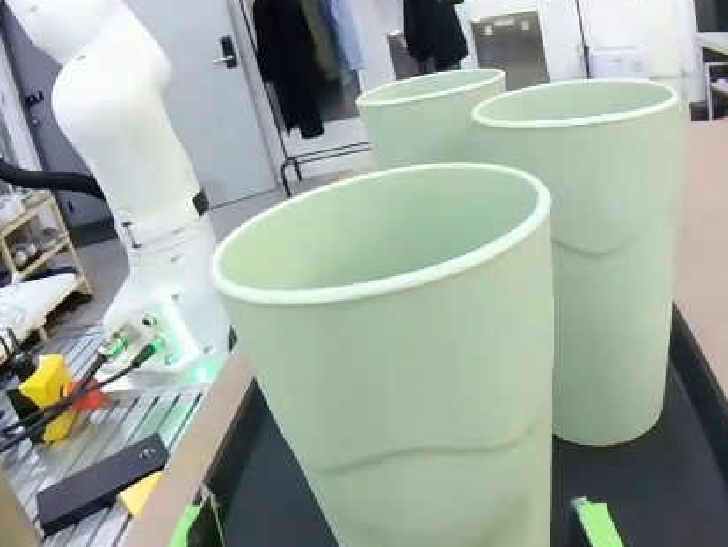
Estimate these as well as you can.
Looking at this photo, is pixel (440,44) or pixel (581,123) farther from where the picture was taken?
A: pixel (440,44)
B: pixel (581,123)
A
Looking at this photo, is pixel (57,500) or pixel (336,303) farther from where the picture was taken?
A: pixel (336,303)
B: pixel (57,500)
B
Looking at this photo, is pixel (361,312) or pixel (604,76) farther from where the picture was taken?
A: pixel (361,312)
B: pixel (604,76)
B
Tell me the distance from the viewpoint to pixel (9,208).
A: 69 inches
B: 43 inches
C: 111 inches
C
